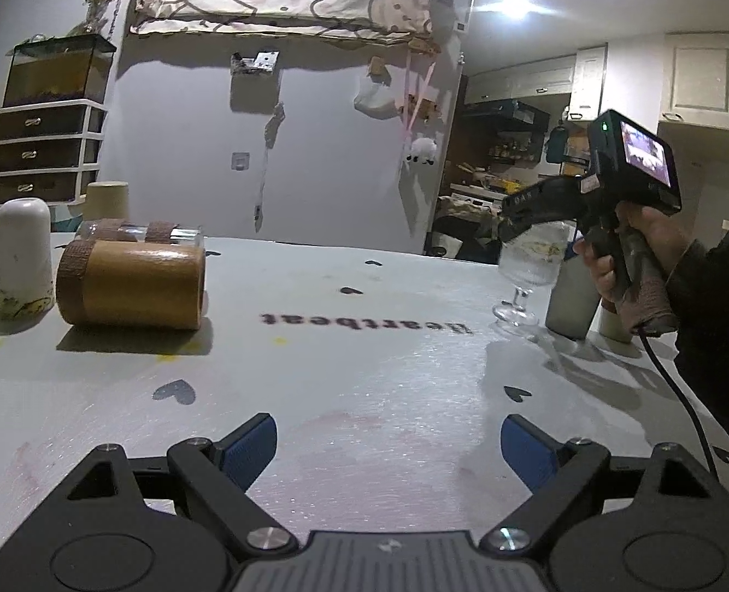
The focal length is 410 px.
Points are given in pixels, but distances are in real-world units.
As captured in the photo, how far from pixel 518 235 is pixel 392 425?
0.843 feet

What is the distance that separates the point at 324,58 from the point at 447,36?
0.433m

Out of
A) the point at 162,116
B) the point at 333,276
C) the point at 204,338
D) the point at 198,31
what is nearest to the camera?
the point at 204,338

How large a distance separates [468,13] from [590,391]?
138.6 cm

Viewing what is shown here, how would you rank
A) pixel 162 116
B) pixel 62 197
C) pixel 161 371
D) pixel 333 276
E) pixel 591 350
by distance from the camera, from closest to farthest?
pixel 161 371 < pixel 591 350 < pixel 333 276 < pixel 62 197 < pixel 162 116

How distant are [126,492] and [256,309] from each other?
32.9 cm

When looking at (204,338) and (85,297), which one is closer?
(85,297)

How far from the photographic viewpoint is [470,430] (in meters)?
0.248

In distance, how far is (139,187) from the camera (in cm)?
110.4

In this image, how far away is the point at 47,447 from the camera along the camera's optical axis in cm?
15.7

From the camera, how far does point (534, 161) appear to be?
2.986 m

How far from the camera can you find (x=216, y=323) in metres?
0.346

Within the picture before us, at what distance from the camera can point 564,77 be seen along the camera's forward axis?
83.34 inches

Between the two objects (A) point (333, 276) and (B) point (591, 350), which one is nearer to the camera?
(B) point (591, 350)

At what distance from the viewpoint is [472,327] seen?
43.8cm

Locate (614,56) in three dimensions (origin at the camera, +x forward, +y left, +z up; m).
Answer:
(1.635, -1.327, 1.350)

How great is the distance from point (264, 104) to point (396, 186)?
51.0 centimetres

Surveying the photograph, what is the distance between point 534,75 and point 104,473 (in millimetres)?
3093

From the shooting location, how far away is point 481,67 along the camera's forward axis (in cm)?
291.8

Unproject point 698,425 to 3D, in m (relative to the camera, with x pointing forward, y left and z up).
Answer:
(0.268, -0.307, -0.114)

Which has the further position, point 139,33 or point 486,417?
point 139,33

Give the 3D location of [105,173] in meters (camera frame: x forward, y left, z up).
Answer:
(1.054, 0.815, 0.397)

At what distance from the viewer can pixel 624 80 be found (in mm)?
1597
